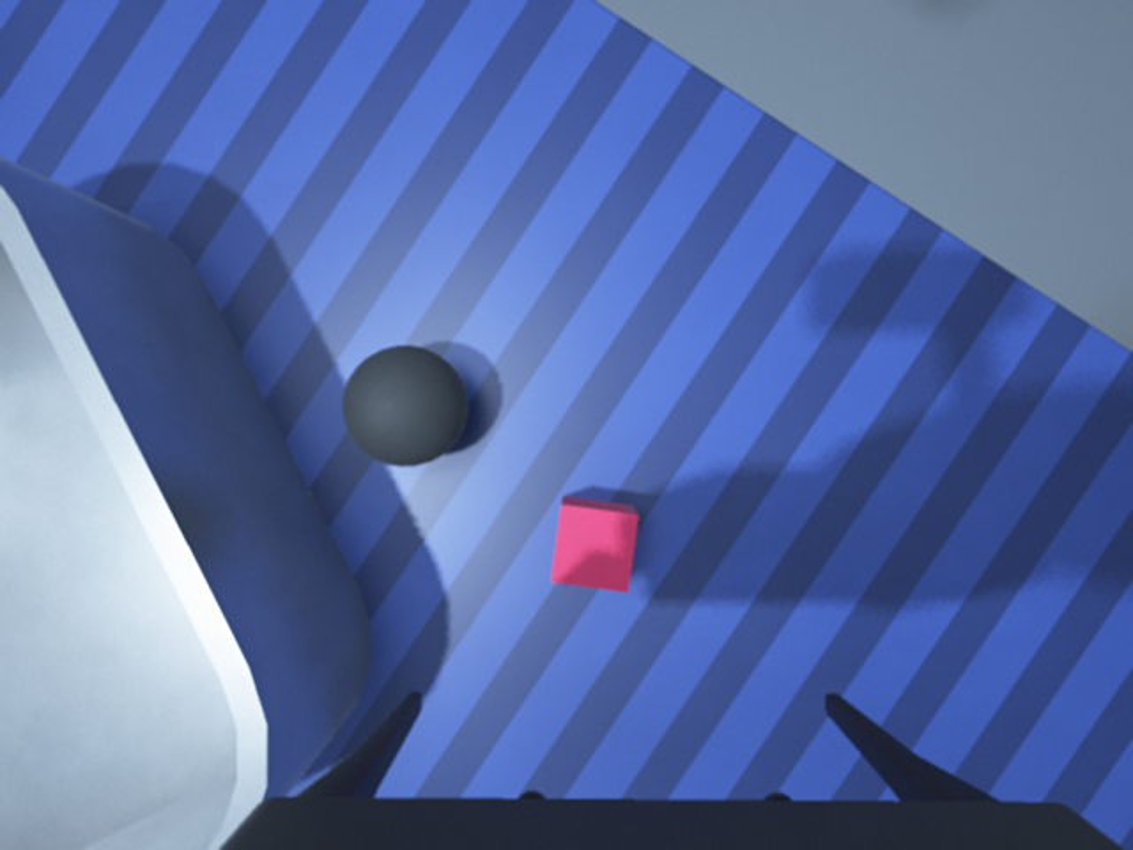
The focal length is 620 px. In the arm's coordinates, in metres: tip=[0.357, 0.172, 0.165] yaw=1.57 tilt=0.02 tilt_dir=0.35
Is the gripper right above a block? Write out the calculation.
Block: at (595, 544)
Where the gripper would land: (605, 602)
Gap right in the picture ≈ -0.005 m
Gap up in the picture ≈ 0.028 m
Picture right, in the arm's axes = (cos(yaw), sin(yaw)) = (cos(1.57), sin(1.57)) = (0.001, 1.000)
Picture up, in the arm's axes = (-sin(yaw), cos(yaw)) = (-1.000, 0.001)
Move = gap right × picture right + gap up × picture up = -0.005 × (0.001, 1.000) + 0.028 × (-1.000, 0.001) = (-0.028, -0.005) m
New position = tip + move = (0.357, 0.172) + (-0.028, -0.005) = (0.329, 0.167) m
Length of the move = √((-0.028)² + (-0.005)²) = 0.028 m
Lined up (within 0.02 m)? 0.028 ≥ 0.02, so no
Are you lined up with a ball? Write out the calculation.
Ball: at (404, 406)
Where the gripper would land: (605, 602)
Gap right in the picture ≈ -0.066 m
Gap up in the picture ≈ 0.075 m
Picture right, in the arm's axes = (cos(yaw), sin(yaw)) = (cos(1.57), sin(1.57)) = (0.001, 1.000)
Picture up, in the arm's axes = (-sin(yaw), cos(yaw)) = (-1.000, 0.001)
Move = gap right × picture right + gap up × picture up = -0.066 × (0.001, 1.000) + 0.075 × (-1.000, 0.001) = (-0.075, -0.066) m
New position = tip + move = (0.357, 0.172) + (-0.075, -0.066) = (0.282, 0.106) m
Length of the move = √((-0.075)² + (-0.066)²) = 0.100 m
Lined up (within 0.02 m)? 0.100 ≥ 0.02, so no
